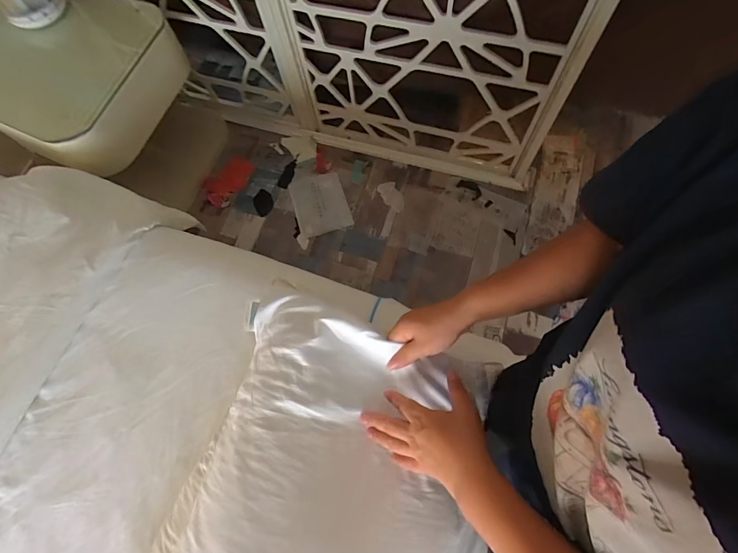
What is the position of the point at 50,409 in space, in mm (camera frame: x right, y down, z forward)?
(-677, 283, 802)

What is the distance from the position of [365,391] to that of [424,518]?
0.573 feet

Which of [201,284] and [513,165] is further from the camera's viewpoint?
[513,165]

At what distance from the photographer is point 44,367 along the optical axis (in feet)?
2.712

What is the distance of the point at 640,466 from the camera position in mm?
227

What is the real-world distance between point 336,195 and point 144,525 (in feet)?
3.700

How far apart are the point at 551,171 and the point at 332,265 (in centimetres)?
89.1

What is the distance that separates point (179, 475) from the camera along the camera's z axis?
2.500ft

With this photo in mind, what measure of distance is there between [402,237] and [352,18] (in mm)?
697

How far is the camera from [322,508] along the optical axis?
0.465m

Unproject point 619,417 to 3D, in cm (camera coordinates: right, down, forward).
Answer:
(15.9, 8.9, 23.9)

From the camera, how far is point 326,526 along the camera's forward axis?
457 mm

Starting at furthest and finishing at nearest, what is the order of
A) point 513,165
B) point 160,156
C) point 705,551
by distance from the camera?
1. point 160,156
2. point 513,165
3. point 705,551

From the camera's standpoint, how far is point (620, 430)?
0.782 feet

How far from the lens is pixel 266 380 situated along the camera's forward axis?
0.526 m

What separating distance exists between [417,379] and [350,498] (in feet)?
0.557

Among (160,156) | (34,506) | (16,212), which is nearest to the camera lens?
(34,506)

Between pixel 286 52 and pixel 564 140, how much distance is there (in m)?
1.047

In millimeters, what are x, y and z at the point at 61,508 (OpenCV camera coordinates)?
(-604, 455, 741)

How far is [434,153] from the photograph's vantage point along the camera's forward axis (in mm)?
1484

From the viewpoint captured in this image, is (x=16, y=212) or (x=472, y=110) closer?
(x=16, y=212)

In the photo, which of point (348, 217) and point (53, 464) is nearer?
point (53, 464)

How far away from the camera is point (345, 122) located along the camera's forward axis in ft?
4.720
